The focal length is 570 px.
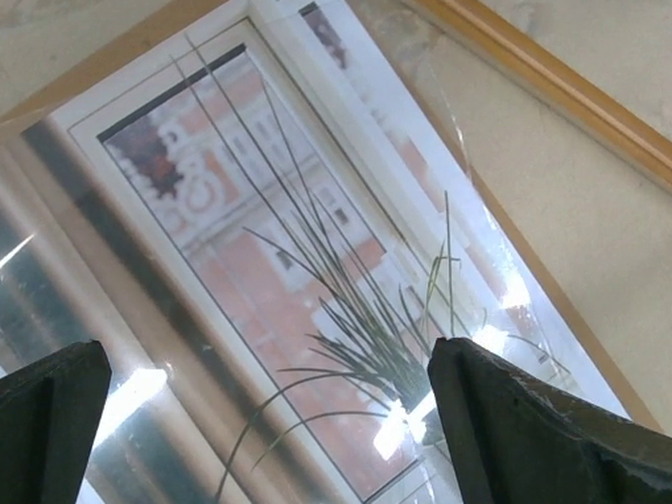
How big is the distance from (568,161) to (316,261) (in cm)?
18.0

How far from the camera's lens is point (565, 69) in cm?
37.9

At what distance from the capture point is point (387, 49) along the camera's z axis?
353 mm

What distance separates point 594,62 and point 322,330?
253 millimetres

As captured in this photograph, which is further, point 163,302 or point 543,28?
point 543,28

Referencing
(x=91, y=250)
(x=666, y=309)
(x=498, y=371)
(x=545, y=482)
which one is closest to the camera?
(x=545, y=482)

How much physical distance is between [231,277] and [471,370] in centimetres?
21.4

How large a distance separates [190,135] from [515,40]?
21.7 cm

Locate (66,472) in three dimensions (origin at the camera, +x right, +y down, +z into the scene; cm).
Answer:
(-5.9, 4.8, 11.9)

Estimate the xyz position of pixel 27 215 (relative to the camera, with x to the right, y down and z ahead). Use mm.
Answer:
(-171, -20, 302)

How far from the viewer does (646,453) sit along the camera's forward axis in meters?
0.076

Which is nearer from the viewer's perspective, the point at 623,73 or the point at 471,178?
the point at 471,178

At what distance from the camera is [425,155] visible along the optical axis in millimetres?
352

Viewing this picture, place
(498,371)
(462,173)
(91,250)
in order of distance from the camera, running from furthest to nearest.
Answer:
(462,173) → (91,250) → (498,371)

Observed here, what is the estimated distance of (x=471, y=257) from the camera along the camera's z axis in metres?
0.355

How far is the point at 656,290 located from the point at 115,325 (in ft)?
1.129

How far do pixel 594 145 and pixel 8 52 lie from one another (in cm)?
36.3

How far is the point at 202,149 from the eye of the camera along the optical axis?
1.058 feet

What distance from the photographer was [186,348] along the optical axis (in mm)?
317

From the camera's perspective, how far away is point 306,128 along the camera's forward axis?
336 mm

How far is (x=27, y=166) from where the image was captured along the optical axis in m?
0.303

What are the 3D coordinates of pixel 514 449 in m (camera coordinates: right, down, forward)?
(0.032, 0.036, 0.105)

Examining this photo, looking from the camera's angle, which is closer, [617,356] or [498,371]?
[498,371]
